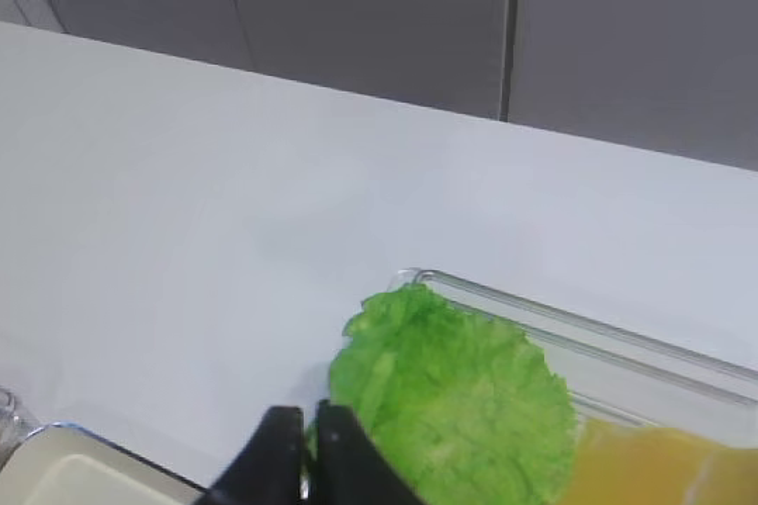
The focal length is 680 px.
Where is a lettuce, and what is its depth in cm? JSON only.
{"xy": [459, 401], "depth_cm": 33.9}
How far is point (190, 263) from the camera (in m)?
0.467
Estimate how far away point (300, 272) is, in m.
0.448
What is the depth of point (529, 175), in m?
0.453
